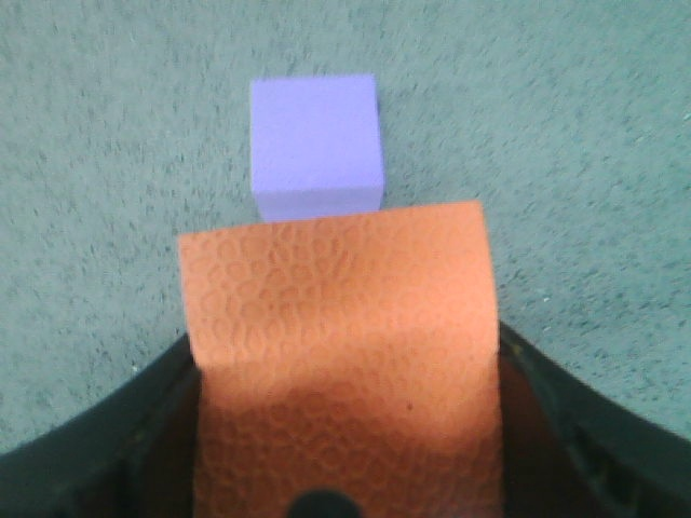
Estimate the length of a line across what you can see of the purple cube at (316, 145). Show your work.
True size ≈ 6.0 cm
Edges: (251, 151), (381, 141)
Apparent size = sqrt((381 - 251)^2 + (151 - 141)^2) = 130 px
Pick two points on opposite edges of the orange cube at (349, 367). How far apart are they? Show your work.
True size ≈ 5.6 cm
Edges: (201, 376), (498, 359)
Apparent size = sqrt((498 - 201)^2 + (376 - 359)^2) = 297 px
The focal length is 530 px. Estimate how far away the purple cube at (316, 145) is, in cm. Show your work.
Depth = focal length * true size / apparent size = 530 * 6.0 / 130 = 24.5 cm
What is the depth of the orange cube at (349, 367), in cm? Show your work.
Depth = focal length * true size / apparent size = 530 * 5.6 / 297 = 10.0 cm
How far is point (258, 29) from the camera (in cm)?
33.6
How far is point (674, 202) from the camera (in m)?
0.30
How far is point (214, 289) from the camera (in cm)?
10.0
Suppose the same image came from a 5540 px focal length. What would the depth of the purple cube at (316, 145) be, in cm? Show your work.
Depth = focal length * true size / apparent size = 5540 * 6.0 / 130 = 255.7 cm
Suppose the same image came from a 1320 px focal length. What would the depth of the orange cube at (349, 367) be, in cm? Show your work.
Depth = focal length * true size / apparent size = 1320 * 5.6 / 297 = 24.9 cm
